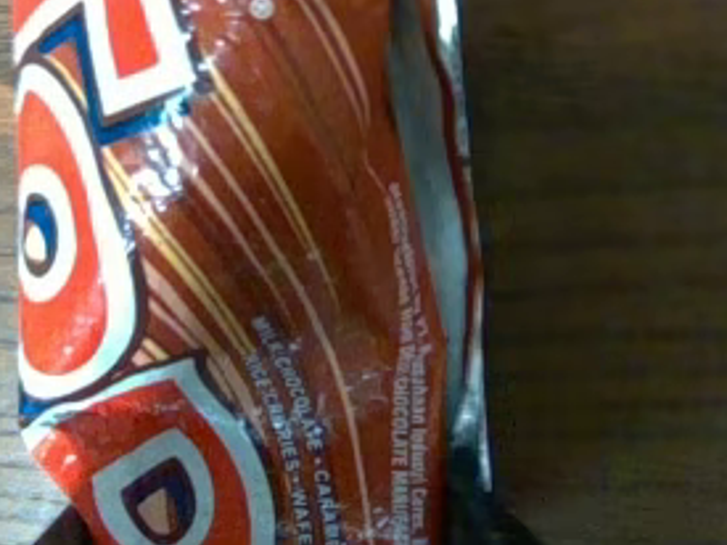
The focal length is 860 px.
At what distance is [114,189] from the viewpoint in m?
0.074

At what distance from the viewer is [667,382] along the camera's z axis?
0.308 feet

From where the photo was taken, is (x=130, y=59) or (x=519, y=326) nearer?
(x=130, y=59)

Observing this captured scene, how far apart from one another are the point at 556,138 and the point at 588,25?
12mm

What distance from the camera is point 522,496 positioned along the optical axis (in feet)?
0.322

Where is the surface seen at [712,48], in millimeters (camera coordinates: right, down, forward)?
(34, -22, 88)

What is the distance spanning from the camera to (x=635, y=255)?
92mm

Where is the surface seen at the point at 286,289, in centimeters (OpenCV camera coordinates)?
(-0.7, 0.1, 7.6)

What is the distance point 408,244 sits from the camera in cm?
8.0

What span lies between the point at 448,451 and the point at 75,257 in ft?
0.131

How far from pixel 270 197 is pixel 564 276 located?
1.38 inches

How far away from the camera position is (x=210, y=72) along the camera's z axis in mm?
72

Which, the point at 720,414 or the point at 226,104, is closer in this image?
the point at 226,104

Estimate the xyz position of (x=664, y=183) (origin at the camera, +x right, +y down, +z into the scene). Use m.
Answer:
(0.030, -0.009, 0.090)

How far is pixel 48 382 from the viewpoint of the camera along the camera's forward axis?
0.254 feet

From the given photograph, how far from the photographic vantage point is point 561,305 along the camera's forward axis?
0.094 m

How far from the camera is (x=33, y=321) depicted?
78 millimetres

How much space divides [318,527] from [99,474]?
2.1cm

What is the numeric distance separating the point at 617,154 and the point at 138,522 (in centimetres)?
5.9
